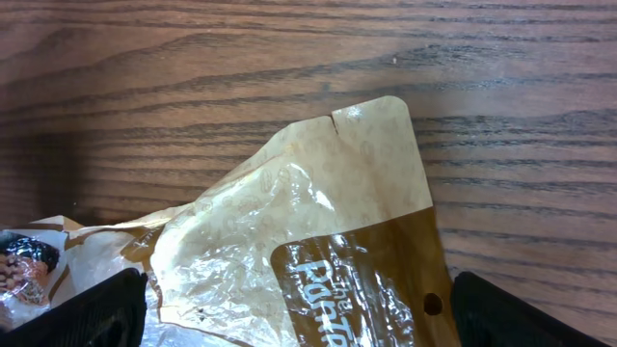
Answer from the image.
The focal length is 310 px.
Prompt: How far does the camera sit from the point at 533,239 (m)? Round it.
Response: About 0.11 metres from the camera.

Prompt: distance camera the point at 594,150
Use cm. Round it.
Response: 10 centimetres or so.

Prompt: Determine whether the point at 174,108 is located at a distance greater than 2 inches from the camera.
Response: yep

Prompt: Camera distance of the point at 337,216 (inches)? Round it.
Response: Looks like 5 inches.

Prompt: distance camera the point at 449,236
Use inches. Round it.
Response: It's roughly 5 inches from the lens.

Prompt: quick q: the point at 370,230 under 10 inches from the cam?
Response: yep

